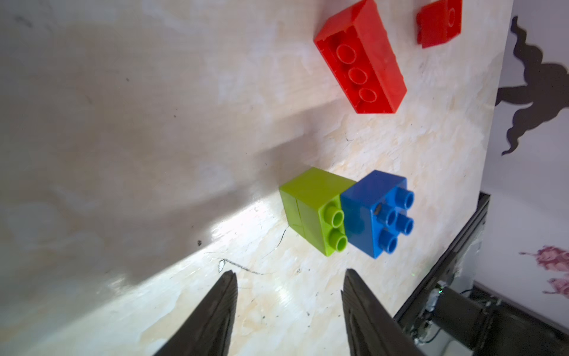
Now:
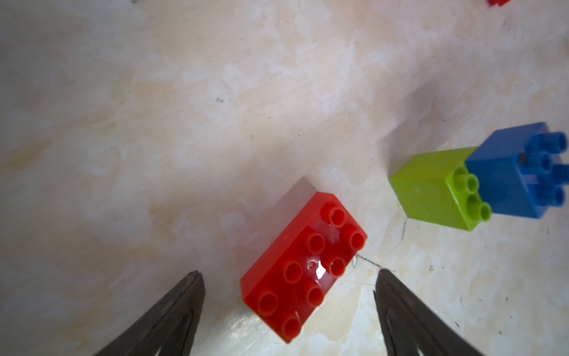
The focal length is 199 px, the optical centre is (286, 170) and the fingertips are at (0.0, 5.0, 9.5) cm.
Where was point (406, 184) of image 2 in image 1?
[292, 198]
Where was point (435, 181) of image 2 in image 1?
[311, 207]
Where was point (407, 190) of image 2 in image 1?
[291, 202]
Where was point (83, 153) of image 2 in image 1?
out of view
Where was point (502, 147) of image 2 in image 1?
[369, 192]
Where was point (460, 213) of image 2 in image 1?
[323, 240]
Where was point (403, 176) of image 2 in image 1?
[291, 189]
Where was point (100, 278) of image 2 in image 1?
out of view
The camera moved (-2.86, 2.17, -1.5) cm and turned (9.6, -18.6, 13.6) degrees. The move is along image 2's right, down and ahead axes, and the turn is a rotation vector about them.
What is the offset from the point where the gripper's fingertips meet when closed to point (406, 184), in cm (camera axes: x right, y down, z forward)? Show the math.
In image 1: (292, 198)
Lens distortion: small
Without the rotation = (292, 198) rotated by (-9.6, 18.6, -13.6) degrees = (373, 226)
Parallax in y = 226 - 184 = 42 px
Pixels from centre = 226 - 170 = 56 px
Depth = (focal length · move down - pixels from centre · move ahead) / parallax = (199 · 2.17 - 56 · (-1.5)) / 42 = (431.83 - (-84)) / 42 = 515.83 / 42 = 12.3 cm
Right of the camera = (x - centre x) · depth / focal length = (406 - 286) · 12.3 / 199 = 7.4 cm
Down from the camera = (y - centre y) · depth / focal length = (184 - 170) · 12.3 / 199 = 0.9 cm
Offset = (right, down, depth) - fingertips = (7.4, 0.9, 12.3) - (0.0, 5.0, 9.5) = (7.4, -4.1, 2.8) cm
Between the fingers? no
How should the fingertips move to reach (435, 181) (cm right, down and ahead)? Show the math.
In image 1: (311, 207)
Lens distortion: small
Without the rotation = (311, 207) rotated by (-9.6, 18.6, -13.6) degrees = (399, 233)
Parallax in y = 233 - 181 = 52 px
Pixels from centre = 233 - 170 = 63 px
Depth = (focal length · move down - pixels from centre · move ahead) / parallax = (199 · 2.17 - 63 · (-1.5)) / 52 = (431.83 - (-94.5)) / 52 = 526.33 / 52 = 10.1 cm
Right of the camera = (x - centre x) · depth / focal length = (435 - 286) · 10.1 / 199 = 7.6 cm
Down from the camera = (y - centre y) · depth / focal length = (181 - 170) · 10.1 / 199 = 0.6 cm
Offset = (right, down, depth) - fingertips = (7.6, 0.6, 10.1) - (0.0, 5.0, 9.5) = (7.6, -4.4, 0.6) cm
Between the fingers? no
